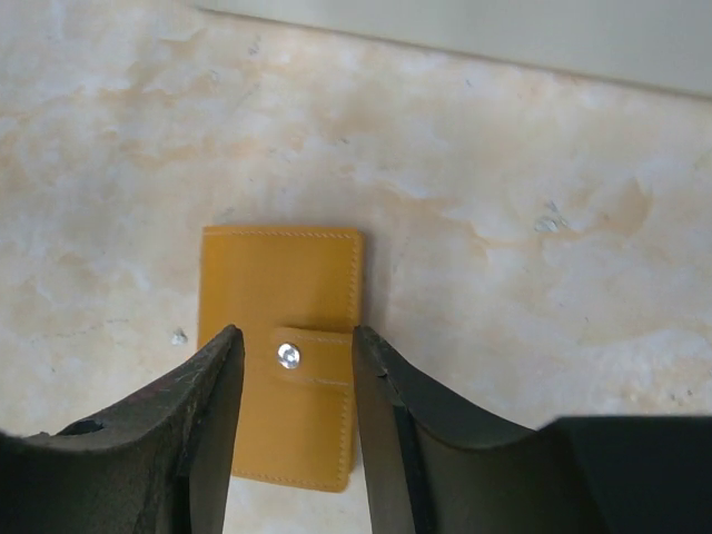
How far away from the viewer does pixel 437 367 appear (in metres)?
0.196

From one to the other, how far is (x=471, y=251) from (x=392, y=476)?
0.417ft

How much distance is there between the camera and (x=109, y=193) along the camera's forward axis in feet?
0.802

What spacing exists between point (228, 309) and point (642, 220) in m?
0.162

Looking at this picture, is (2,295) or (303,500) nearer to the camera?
(303,500)

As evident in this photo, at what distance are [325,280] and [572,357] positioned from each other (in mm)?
96

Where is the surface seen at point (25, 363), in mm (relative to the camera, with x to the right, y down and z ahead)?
(-186, 54, 253)

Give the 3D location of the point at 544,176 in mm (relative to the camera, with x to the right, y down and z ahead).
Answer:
(72, -35, 191)

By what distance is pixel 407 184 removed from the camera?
0.204 metres

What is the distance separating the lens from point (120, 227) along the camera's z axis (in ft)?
0.792

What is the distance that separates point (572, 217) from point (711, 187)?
44 millimetres

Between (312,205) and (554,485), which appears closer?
(554,485)

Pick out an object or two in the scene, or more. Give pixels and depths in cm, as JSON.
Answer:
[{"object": "card holder", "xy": [280, 289], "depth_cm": 19.6}]

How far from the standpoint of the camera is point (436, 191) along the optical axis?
0.201 metres

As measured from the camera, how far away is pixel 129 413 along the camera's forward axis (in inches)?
3.06

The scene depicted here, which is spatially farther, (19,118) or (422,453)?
(19,118)

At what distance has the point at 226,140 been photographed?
228 mm

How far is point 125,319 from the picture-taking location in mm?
237
